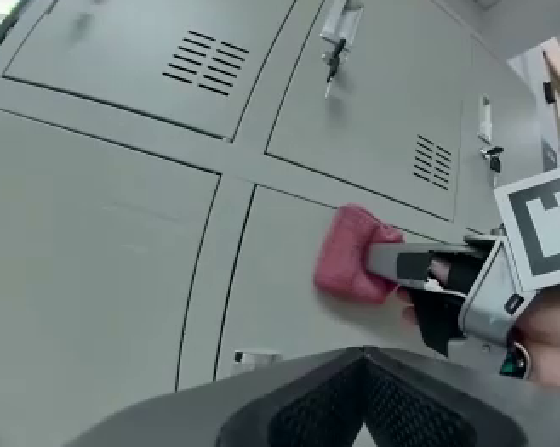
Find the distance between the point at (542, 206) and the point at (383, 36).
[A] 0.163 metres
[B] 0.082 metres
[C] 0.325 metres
[C]

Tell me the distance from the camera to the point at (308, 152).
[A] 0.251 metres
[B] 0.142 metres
[A]

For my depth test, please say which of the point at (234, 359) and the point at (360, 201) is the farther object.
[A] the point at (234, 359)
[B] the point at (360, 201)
[B]

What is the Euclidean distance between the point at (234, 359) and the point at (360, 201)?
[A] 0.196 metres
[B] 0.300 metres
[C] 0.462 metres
[A]

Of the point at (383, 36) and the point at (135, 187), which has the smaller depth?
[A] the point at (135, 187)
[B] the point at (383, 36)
[A]

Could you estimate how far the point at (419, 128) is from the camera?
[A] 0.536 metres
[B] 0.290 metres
[B]

